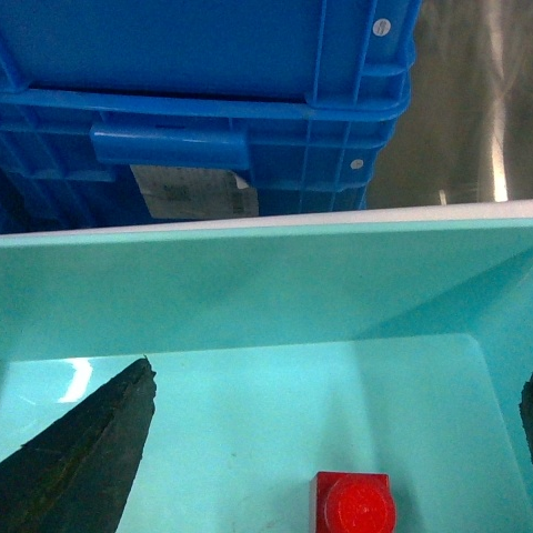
Q1. How far is the red block at (x=355, y=503) in front of your fingers, counting only the gripper's forward direction? [inches]
A1. 0.8

Q2. Lining up with the red block at (x=355, y=503) — what's the left/right and up/down move for the gripper? [inches] Count right and down as positive.
A2. (+0.5, +3.1)

